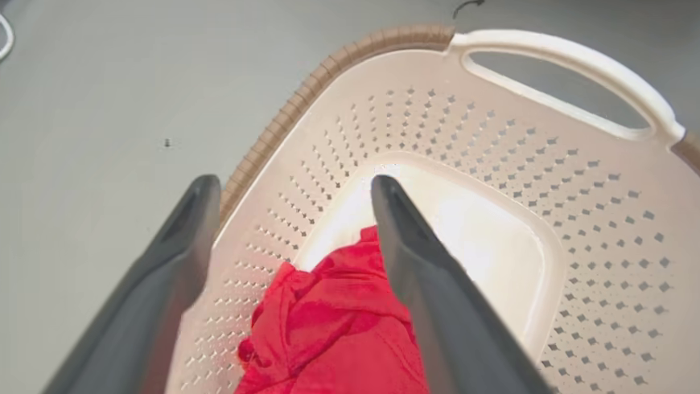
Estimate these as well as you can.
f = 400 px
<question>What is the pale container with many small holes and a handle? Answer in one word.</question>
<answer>Basket</answer>
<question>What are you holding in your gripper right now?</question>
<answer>The gripper is open and doesn't appear to be holding anything.</answer>
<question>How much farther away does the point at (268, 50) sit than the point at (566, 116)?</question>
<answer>6.9 inches</answer>
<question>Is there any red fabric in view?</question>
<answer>Yes, there is.</answer>
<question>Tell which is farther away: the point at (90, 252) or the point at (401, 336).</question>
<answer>the point at (90, 252)</answer>
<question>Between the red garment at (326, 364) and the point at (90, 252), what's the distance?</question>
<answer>10.4 inches</answer>
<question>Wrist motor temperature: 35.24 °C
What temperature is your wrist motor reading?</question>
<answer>My wrist motor is reading 35.24 °C.</answer>
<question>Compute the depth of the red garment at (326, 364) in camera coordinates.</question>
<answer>10.0 inches</answer>
